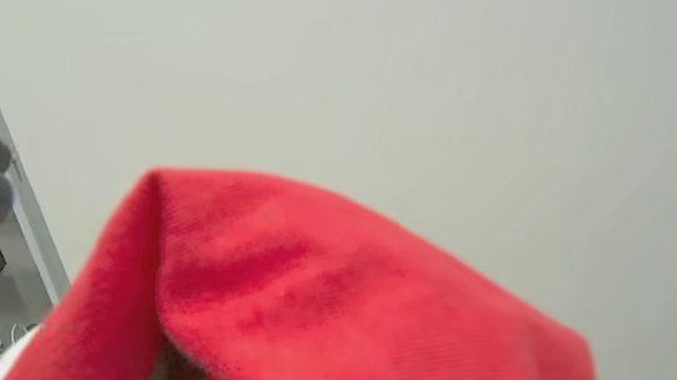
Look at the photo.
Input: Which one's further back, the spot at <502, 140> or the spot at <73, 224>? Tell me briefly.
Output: The spot at <73, 224> is deeper.
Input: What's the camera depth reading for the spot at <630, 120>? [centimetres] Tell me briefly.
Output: I'd estimate 60.6 cm.
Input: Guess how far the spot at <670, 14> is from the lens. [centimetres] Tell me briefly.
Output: That's 57.2 cm.
